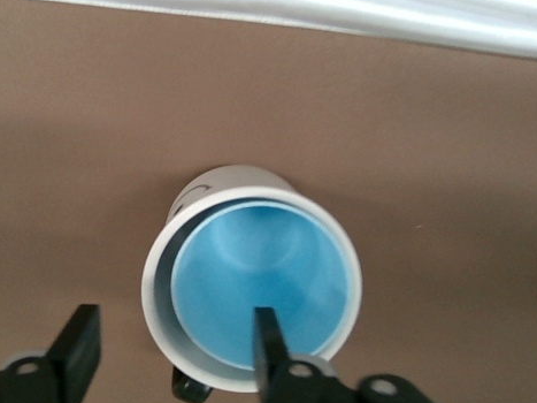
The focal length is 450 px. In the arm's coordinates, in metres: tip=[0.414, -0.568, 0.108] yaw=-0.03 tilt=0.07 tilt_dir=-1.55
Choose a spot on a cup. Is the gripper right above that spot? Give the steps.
Cup: at (258, 281)
Going straight down, the gripper lands at: (179, 302)
Error right in the picture ≈ 0.040 m
Error up in the picture ≈ -0.013 m (measured parallel to the ground, though from here the point appears above the landing spot)
Picture right, in the arm's axes = (cos(yaw), sin(yaw)) = (cos(-0.03), sin(-0.03)) = (1.000, -0.030)
Picture up, in the arm's axes = (-sin(yaw), cos(yaw)) = (0.030, 1.000)
Move = error right × picture right + error up × picture up = 0.040 × (1.000, -0.030) + (-0.013) × (0.030, 1.000) = (0.040, -0.014) m
New position = tip + move = (0.414, -0.568) + (0.040, -0.014) = (0.454, -0.582) m
Length of the move = √(0.040² + (-0.014)²) = 0.042 m
Lined up (within 0.02 m)? 0.042 ≥ 0.02, so no
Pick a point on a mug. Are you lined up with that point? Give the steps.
Mug: at (178, 333)
Going straight down, the gripper lands at: (179, 302)
Error right in the picture ≈ -0.001 m
Error up in the picture ≈ -0.012 m
Picture right, in the arm's axes = (cos(yaw), sin(yaw)) = (cos(-0.03), sin(-0.03)) = (1.000, -0.030)
Picture up, in the arm's axes = (-sin(yaw), cos(yaw)) = (0.030, 1.000)
Move = error right × picture right + error up × picture up = -0.001 × (1.000, -0.030) + (-0.012) × (0.030, 1.000) = (-0.001, -0.012) m
New position = tip + move = (0.414, -0.568) + (-0.001, -0.012) = (0.413, -0.580) m
Length of the move = √((-0.001)² + (-0.012)²) = 0.012 m
Lined up (within 0.02 m)? 0.012 < 0.02, so yes
